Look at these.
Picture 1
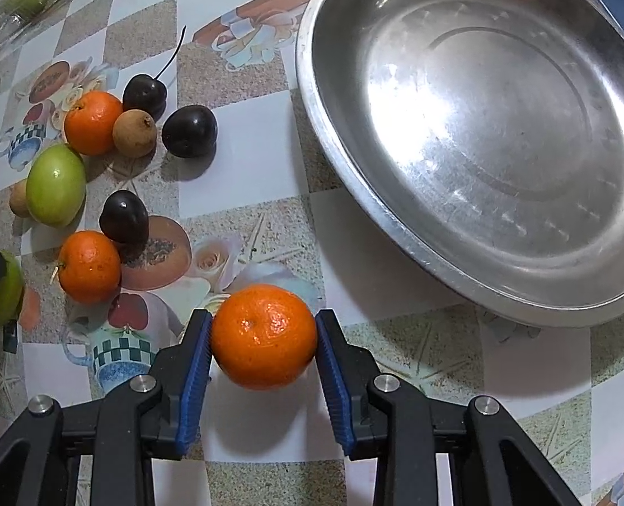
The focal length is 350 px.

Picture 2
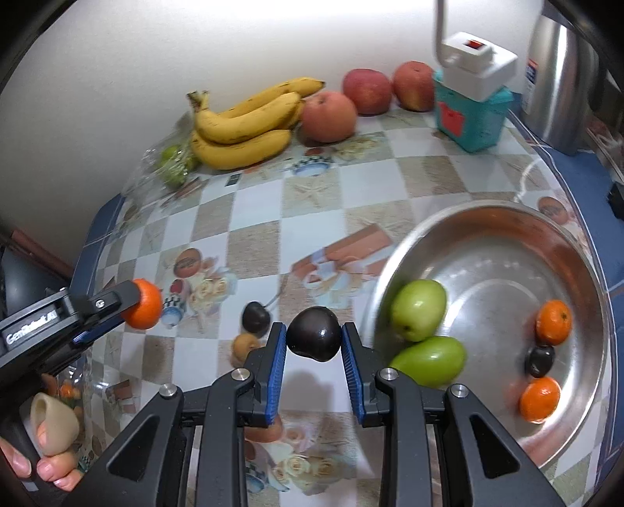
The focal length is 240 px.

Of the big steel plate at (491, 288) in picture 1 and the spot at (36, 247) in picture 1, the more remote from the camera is the spot at (36, 247) in picture 1.
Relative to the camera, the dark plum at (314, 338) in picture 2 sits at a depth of 4.6 inches.
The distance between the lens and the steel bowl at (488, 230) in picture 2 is 6.6 inches.
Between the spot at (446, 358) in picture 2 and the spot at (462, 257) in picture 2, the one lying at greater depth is the spot at (462, 257) in picture 2.
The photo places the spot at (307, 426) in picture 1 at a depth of 5.5 inches.
